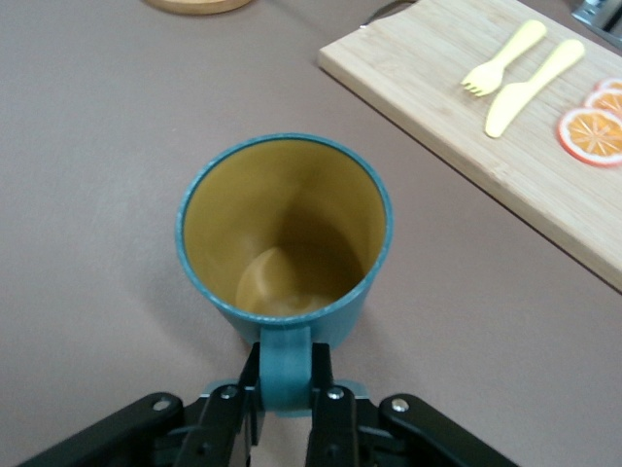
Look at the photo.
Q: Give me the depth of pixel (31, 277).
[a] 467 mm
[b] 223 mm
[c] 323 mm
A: [b] 223 mm
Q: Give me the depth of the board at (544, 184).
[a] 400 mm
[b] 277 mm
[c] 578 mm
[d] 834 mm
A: [b] 277 mm
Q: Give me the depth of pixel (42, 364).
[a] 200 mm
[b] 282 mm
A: [a] 200 mm
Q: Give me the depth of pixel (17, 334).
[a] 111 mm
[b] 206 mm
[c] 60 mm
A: [b] 206 mm
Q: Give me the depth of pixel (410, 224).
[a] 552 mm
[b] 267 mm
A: [b] 267 mm
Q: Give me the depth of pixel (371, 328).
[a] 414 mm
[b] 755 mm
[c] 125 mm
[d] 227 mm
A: [d] 227 mm
